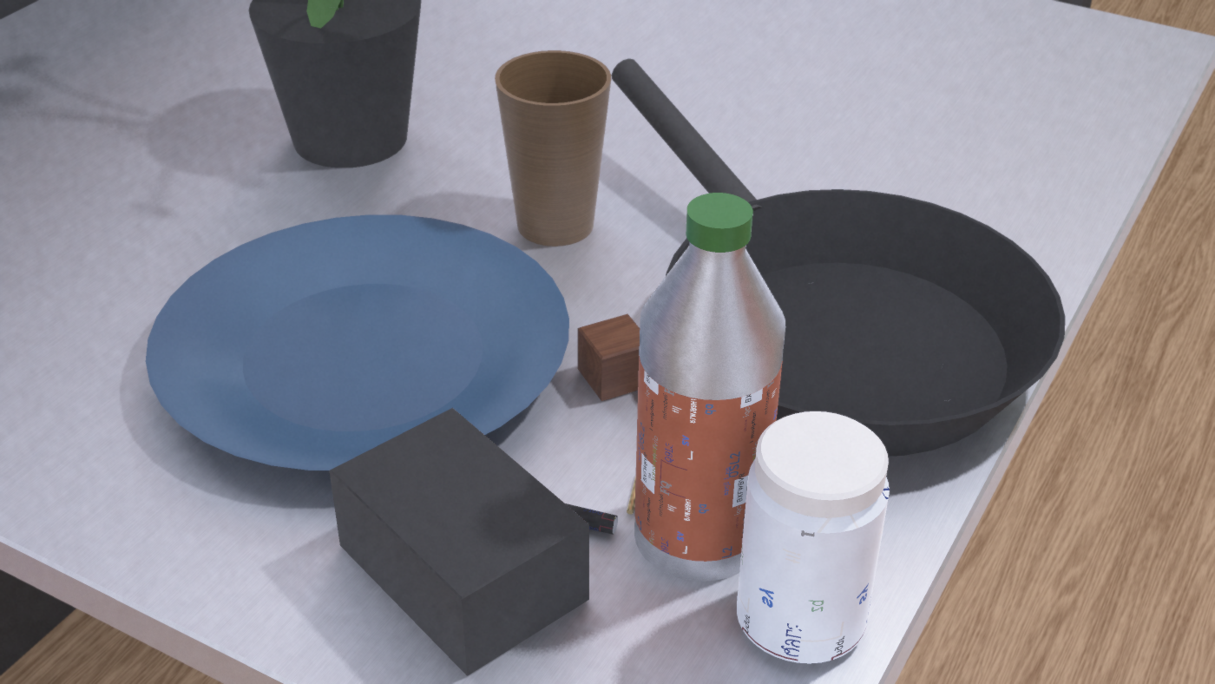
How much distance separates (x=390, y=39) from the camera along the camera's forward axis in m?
1.037

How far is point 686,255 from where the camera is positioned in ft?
2.266

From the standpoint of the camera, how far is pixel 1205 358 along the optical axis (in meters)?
1.987

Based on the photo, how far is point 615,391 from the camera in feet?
2.920

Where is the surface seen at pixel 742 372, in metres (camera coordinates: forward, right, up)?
(0.694, 0.063, -0.014)

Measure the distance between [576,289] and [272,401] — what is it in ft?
0.705

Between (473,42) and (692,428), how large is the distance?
640 mm

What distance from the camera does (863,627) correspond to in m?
0.733

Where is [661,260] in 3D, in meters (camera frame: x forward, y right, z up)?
(1.008, 0.037, 0.055)

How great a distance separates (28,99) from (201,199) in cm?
22.1

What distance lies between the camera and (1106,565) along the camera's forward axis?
1.686 meters

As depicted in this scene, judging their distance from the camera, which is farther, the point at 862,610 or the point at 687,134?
the point at 687,134

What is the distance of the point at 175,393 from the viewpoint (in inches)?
33.97

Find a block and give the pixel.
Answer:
[609,356]

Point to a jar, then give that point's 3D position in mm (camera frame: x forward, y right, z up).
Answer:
[811,536], at (674, 92, -88)

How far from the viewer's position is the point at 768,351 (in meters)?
0.697

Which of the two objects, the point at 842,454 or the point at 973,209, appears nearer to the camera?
the point at 842,454

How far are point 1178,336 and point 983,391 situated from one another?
1.256 m

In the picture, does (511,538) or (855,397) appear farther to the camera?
(855,397)
